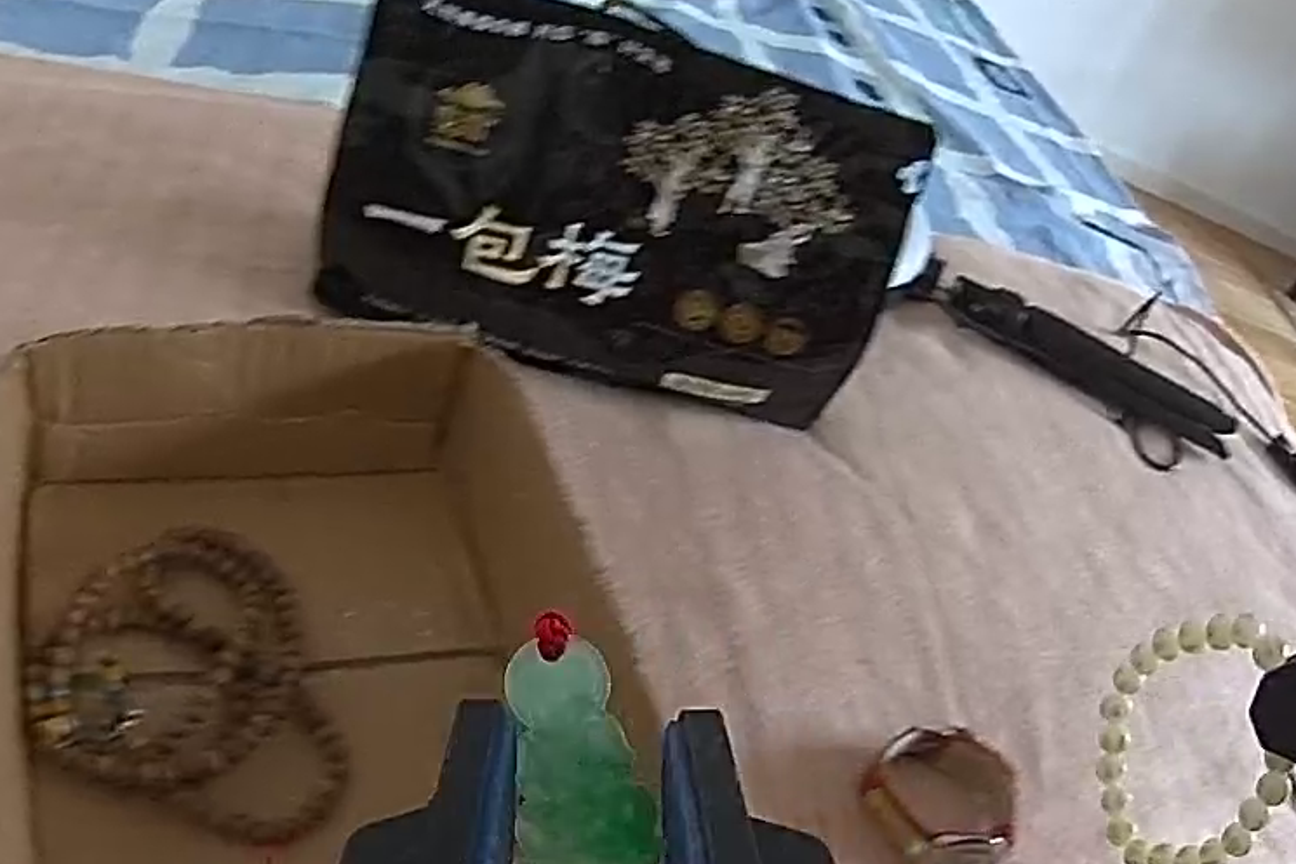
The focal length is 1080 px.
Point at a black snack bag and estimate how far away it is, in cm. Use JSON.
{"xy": [649, 212], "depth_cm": 42.2}
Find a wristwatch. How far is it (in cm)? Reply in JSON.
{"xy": [940, 856], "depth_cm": 32.8}
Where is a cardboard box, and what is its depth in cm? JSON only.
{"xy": [380, 463], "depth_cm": 38.0}
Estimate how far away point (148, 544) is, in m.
0.32
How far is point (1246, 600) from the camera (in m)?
0.51
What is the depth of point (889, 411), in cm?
51.8
